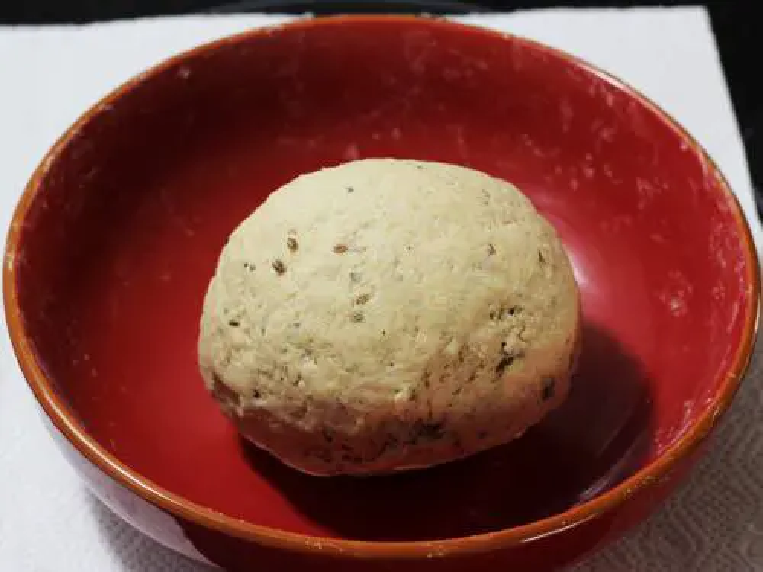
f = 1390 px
Prompt: Now find how far point x=524, y=258 is from point x=302, y=368. Report lengths in centimetres. No need to be exact.
Response: approx. 7 cm

Prompt: How far is the textured dough at pixel x=388, y=318 from me, looking through this camera in centimetres? No need to be exact.
Response: approx. 36 cm

Prompt: Say the depth of point x=302, y=368. Report lengths in centimetres. No need to be exact.
Response: approx. 36 cm

Prompt: Does point x=290, y=375 lie beyond 15 cm of the camera? True or false?
Response: true

Prompt: How far apart are the textured dough at pixel x=388, y=318 and point x=290, y=375 in real space, point to point in centimetres? No need to be exact.
Response: approx. 3 cm

Prompt: Guess how far point x=524, y=258 is from the lens. Report lengths in centimetres. No need to be exact.
Response: approx. 37 cm

Prompt: How far is point x=377, y=223 from where the picture was taken in centimetres? No need to be exact.
Response: approx. 37 cm

